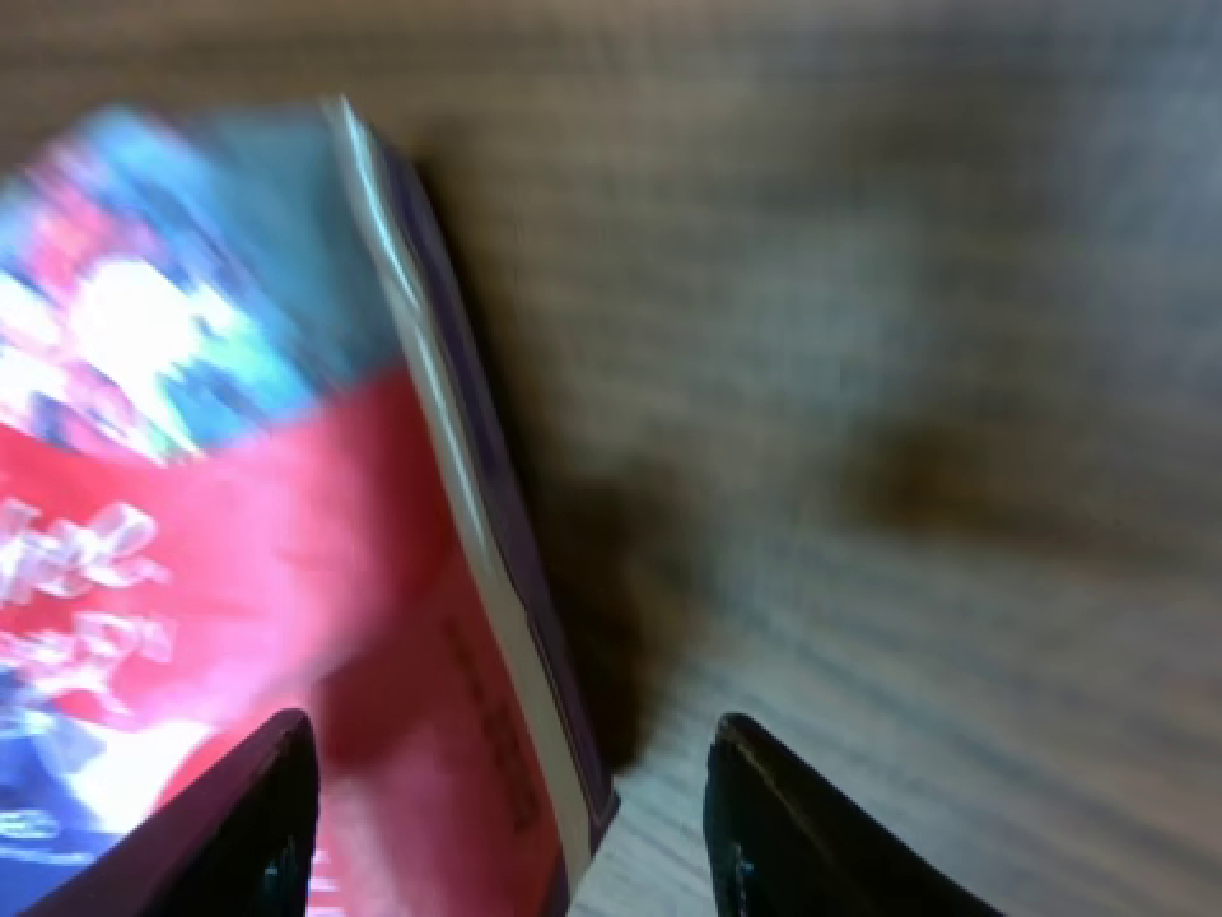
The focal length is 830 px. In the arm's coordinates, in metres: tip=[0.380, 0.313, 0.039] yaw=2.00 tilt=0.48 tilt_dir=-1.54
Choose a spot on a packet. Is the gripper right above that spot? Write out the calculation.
Packet: at (120, 416)
Spot straight below the gripper: (634, 599)
Offset right in the image ~ -0.050 m
Offset up in the image ~ 0.036 m
Image right, in the arm's axes = (cos(yaw), sin(yaw)) = (cos(2.00), sin(2.00)) = (-0.416, 0.909)
Image up, in the arm's axes = (-sin(yaw), cos(yaw)) = (-0.909, -0.416)
Move = offset right * image right + offset up * image up = -0.050 * (-0.416, 0.909) + 0.036 * (-0.909, -0.416) = (-0.012, -0.060) m
Goal = tip + move = (0.380, 0.313) + (-0.012, -0.060) = (0.368, 0.253) m
Length of the move = sqrt((-0.012)**2 + (-0.060)**2) = 0.061 m
Lined up (within 0.02 m)? 0.061 >= 0.02, so no
